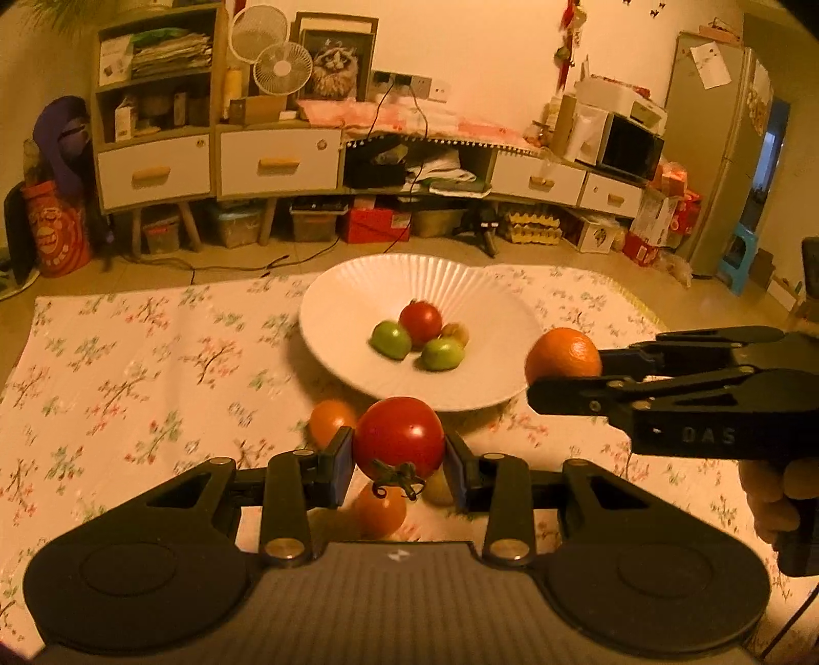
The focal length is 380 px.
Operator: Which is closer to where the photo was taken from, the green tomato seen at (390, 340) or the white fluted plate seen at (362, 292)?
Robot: the green tomato
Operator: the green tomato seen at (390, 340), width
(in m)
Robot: 0.034 meters
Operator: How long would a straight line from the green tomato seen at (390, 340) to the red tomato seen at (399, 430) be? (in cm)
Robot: 18.5 centimeters
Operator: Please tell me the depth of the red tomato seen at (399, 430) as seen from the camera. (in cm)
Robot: 13.3 centimeters
